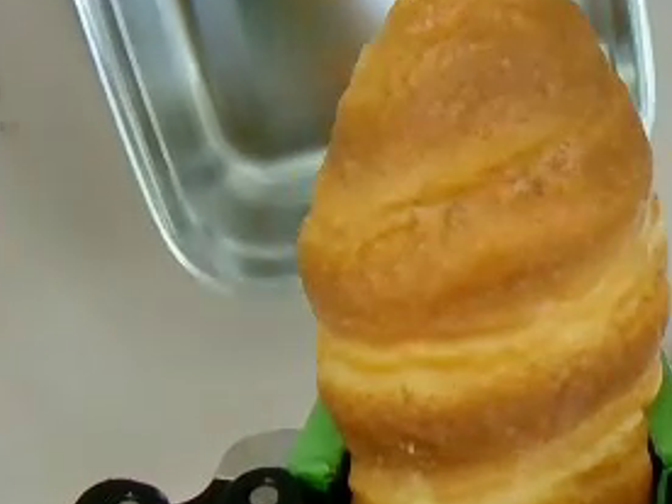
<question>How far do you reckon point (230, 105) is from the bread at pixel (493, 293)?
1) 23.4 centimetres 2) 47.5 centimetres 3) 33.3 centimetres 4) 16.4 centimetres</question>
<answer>4</answer>
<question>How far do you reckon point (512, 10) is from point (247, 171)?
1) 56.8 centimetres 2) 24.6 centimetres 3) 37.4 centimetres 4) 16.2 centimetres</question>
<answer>4</answer>
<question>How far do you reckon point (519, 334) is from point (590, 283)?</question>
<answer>1.1 centimetres</answer>
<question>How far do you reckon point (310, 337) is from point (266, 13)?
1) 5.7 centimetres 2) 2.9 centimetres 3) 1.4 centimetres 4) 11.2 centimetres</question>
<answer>4</answer>
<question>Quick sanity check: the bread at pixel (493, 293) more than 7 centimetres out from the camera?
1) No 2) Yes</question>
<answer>2</answer>
